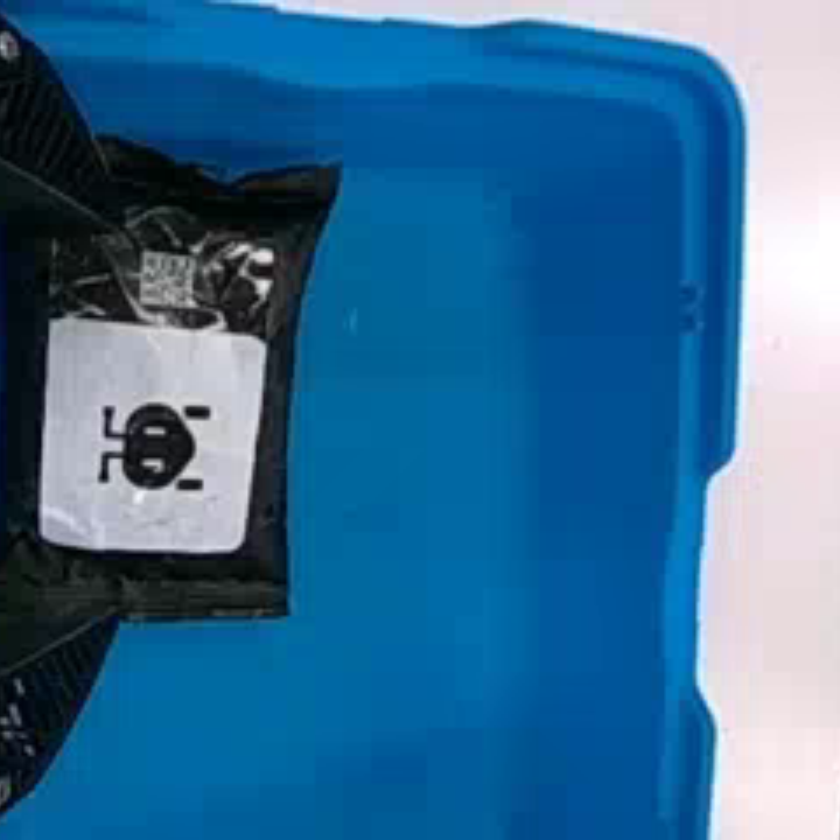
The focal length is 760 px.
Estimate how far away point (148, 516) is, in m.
0.206
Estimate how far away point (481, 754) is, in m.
0.306
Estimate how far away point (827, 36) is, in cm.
31.6
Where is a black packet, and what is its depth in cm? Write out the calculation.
Location: (141, 512)
Endpoints: (124, 613), (179, 165)
Apparent size = √((179 − 124)² + (613 − 165)²) = 451 px
Physical size ≈ 12.2 cm
Depth = focal length × physical size / apparent size = 760 × 12.2 / 451 = 20.6 cm
